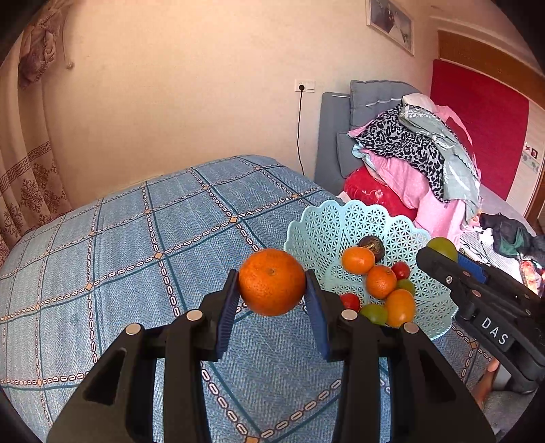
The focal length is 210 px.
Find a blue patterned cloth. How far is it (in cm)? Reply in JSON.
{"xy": [140, 254], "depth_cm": 26.9}
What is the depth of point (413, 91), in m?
1.492
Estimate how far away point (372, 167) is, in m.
1.253
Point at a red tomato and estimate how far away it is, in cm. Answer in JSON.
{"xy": [351, 300], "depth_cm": 19.0}
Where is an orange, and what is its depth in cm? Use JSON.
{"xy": [271, 277], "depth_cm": 10.6}
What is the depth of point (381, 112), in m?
1.297
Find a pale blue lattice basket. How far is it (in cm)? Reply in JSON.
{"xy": [316, 240], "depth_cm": 26.6}
